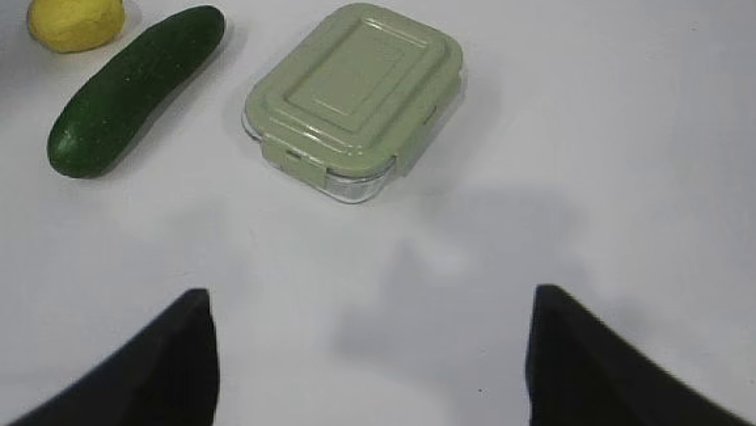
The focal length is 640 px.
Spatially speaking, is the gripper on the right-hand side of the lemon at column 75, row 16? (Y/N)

Y

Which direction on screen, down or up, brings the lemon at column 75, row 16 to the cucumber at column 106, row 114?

down

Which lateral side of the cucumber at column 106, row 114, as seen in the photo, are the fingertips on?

right

